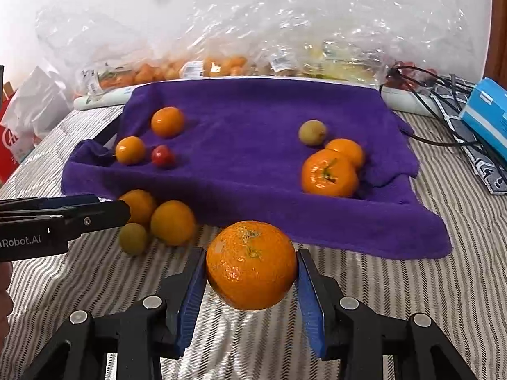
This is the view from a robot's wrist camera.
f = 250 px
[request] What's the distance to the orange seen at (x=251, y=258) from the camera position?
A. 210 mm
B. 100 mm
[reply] B
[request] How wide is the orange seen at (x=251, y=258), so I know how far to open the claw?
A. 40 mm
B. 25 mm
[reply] A
